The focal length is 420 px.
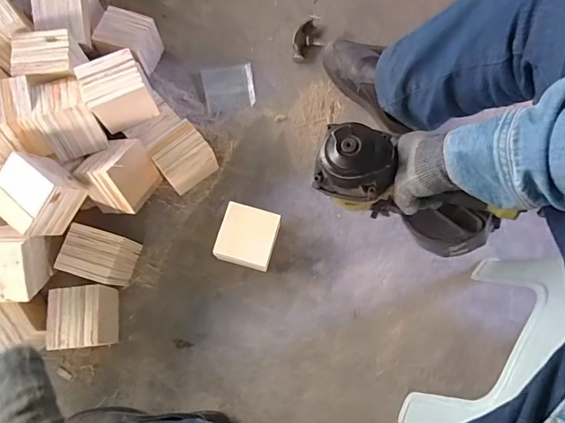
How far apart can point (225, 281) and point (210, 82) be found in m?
0.411

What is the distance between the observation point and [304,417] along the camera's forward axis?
28.02 inches

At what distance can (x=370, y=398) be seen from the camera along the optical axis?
71.8 centimetres

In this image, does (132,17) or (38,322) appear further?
(132,17)

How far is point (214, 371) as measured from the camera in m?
0.733

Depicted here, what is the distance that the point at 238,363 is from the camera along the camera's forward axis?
738mm

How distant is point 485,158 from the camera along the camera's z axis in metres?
0.426

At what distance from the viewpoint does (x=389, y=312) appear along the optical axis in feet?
2.493

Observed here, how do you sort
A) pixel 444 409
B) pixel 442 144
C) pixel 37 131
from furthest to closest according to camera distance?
pixel 37 131 > pixel 444 409 > pixel 442 144

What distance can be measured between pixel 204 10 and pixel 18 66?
0.395 meters

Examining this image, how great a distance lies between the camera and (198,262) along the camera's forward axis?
2.504ft

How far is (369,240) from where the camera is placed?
30.95 inches

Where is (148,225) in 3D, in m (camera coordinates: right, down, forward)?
(-0.252, 0.026, 0.784)

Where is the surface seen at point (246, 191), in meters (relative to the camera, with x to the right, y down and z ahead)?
(-0.068, -0.039, 0.801)

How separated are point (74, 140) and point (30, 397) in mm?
567

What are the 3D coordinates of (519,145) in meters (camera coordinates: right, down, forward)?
(0.223, -0.062, 0.393)

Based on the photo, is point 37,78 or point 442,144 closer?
point 442,144

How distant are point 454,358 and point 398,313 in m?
0.119

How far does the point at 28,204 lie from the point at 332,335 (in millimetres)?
537

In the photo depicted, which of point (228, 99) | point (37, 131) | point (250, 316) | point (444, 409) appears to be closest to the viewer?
point (444, 409)

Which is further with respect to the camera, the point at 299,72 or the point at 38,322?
the point at 299,72

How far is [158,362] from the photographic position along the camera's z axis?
737 mm

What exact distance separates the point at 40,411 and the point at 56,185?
49.6 cm
